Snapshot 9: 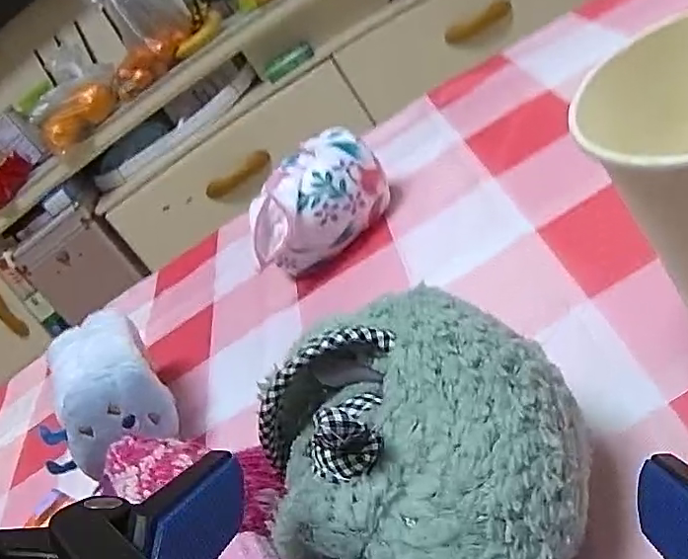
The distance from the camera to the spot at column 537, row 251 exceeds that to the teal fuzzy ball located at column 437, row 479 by 169 millimeters.
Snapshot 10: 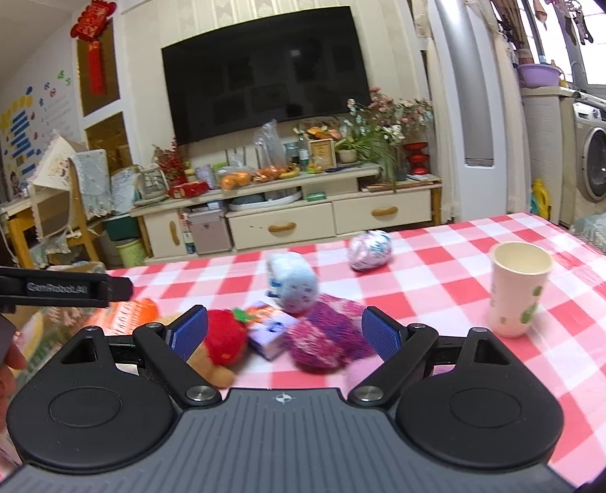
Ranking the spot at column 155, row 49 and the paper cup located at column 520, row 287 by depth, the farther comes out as the spot at column 155, row 49.
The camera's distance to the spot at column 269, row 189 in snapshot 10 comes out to 1338 millimeters.
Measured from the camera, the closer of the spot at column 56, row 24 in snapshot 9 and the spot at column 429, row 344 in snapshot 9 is the spot at column 429, row 344 in snapshot 9.
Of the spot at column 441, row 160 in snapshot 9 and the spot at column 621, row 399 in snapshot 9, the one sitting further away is the spot at column 441, row 160 in snapshot 9.
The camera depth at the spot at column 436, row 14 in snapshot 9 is 1257 millimeters.
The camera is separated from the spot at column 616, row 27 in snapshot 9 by 405 millimeters.
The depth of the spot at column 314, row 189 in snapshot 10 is 1385 millimeters.
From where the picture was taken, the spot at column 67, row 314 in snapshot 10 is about 230 millimeters away.
